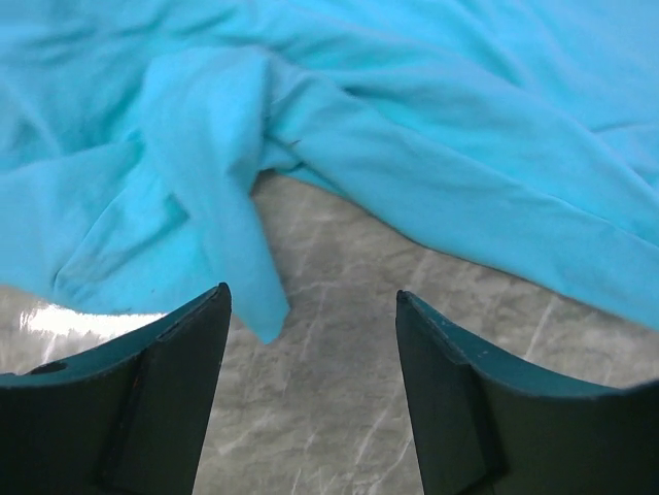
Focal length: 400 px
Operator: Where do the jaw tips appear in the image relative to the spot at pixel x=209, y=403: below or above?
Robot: In the image, the jaw tips are above the spot at pixel x=209, y=403.
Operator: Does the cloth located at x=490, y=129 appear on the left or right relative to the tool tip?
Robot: To reach the cloth, the hand has to go right.
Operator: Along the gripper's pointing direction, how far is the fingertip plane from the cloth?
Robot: The approach depth from the fingertips to the cloth is about 13.0 cm.
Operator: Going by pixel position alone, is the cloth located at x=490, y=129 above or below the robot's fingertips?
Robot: In the image, the cloth located at x=490, y=129 is above the robot's fingertips.
